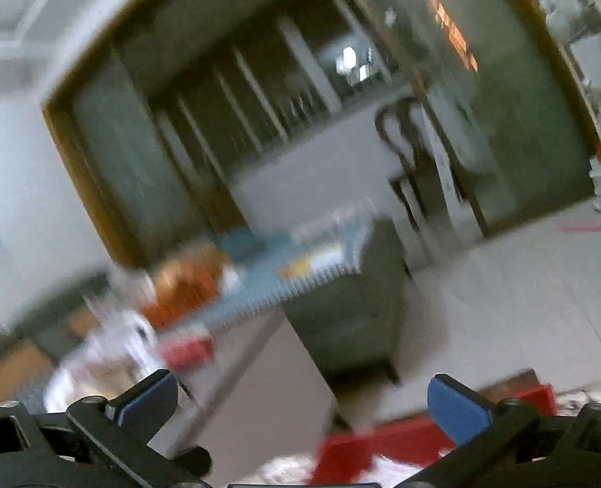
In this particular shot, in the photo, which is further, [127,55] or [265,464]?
[127,55]

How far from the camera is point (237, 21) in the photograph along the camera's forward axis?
9.223ft

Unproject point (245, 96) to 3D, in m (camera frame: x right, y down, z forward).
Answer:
(-0.488, -1.339, 3.307)

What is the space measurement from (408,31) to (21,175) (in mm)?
2400

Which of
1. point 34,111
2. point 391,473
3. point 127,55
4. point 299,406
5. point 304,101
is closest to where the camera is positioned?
point 391,473

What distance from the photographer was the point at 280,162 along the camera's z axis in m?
3.37

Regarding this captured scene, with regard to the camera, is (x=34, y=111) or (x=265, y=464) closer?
(x=265, y=464)

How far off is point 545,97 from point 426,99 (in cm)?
58.7

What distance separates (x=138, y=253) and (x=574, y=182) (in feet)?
8.99

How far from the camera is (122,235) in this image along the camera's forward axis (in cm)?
258.1

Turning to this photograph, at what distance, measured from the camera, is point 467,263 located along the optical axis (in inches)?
63.63

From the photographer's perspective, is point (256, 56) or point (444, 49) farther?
point (256, 56)

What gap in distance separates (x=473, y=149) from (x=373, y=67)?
4.941 feet

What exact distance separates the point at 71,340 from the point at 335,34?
2886 millimetres

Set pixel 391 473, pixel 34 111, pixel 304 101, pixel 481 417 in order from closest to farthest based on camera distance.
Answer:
pixel 481 417 → pixel 391 473 → pixel 34 111 → pixel 304 101

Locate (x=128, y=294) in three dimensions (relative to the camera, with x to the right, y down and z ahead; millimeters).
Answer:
(-608, 168, 1268)

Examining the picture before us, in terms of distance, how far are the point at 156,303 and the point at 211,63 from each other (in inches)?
110.26

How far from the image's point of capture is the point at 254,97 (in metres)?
3.29

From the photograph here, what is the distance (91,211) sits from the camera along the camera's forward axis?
2.42 metres

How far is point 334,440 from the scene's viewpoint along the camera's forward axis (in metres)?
0.43

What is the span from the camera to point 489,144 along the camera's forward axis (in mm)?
1686

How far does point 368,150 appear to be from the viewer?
9.992ft

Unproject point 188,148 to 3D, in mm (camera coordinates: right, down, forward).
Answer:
(-1083, -940, 3595)
